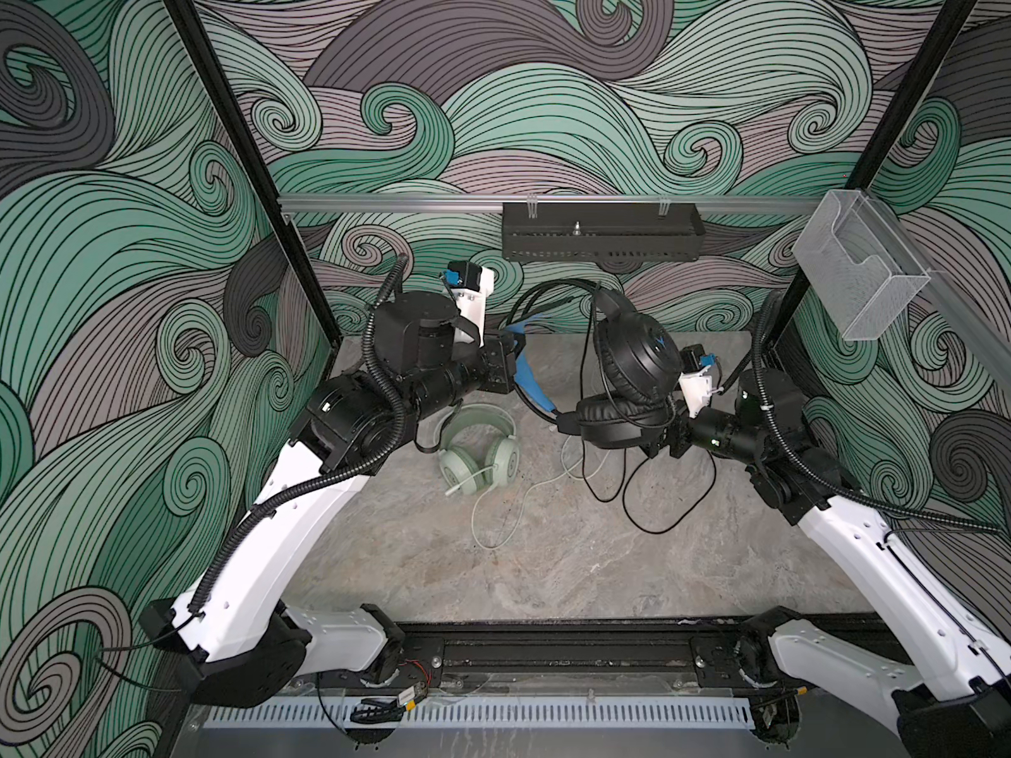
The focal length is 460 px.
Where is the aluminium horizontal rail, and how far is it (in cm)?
(298, 204), 96.9 cm
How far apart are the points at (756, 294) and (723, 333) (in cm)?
13.3
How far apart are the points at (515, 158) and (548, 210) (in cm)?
12.0
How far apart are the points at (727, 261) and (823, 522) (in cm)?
80.3
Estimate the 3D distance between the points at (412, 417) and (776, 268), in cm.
106.1
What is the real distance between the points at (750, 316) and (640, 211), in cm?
50.0
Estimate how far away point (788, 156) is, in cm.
93.1
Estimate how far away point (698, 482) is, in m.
0.97
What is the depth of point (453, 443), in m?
1.03
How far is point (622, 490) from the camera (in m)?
0.95
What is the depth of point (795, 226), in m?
1.05
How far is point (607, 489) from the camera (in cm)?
95.9
